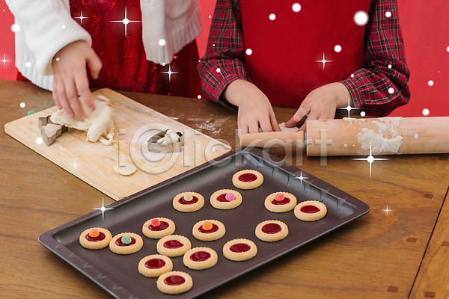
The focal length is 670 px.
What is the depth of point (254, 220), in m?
1.116
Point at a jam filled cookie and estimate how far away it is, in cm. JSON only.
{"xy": [174, 282], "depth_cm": 99.0}
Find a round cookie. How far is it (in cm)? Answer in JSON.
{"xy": [155, 265], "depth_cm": 102.0}
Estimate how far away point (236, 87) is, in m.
1.467
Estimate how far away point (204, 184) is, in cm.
121.3
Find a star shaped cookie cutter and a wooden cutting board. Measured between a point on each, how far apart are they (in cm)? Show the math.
Star shaped cookie cutter: pixel (55, 135), depth ≈ 133.3 cm
Wooden cutting board: pixel (121, 149), depth ≈ 131.8 cm
Difference in the image plane ≈ 13.7 cm
Depth difference = 133.3 - 131.8 = 1.5 cm
Distance = √(difference in the image plane² + depth difference²) = √(13.7² + 1.5²) = 13.8 cm
